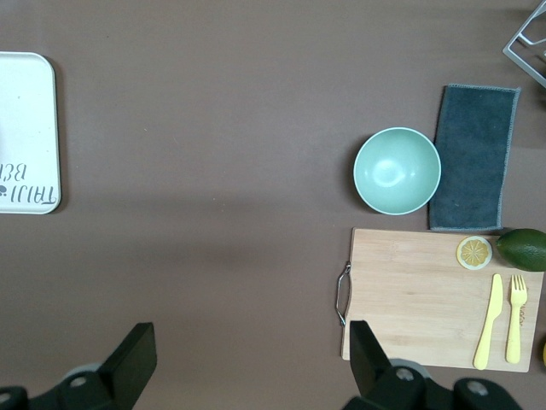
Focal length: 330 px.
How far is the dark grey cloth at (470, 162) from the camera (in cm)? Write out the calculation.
Real span ~ 23.7 cm
Opposite edges: (462, 230), (481, 86)
Span in the image = sqrt((481 - 462)**2 + (230 - 86)**2) = 145 px
Distance from the camera = focal length * real span / span in the image = 330 * 23.7 / 145 = 53.9 cm
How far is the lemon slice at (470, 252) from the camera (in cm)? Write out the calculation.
Real span ~ 5.9 cm
Opposite edges: (456, 252), (491, 252)
Span in the image = 491 - 456 = 35 px
Distance from the camera = focal length * real span / span in the image = 330 * 5.9 / 35 = 55.6 cm
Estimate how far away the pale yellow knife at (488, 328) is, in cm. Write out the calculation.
Real span ~ 16.5 cm
Opposite edges: (479, 369), (500, 278)
Span in the image = sqrt((500 - 479)**2 + (369 - 278)**2) = 93 px
Distance from the camera = focal length * real span / span in the image = 330 * 16.5 / 93 = 58.5 cm
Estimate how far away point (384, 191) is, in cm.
54.3
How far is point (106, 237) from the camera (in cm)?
57.3
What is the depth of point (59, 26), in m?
0.536
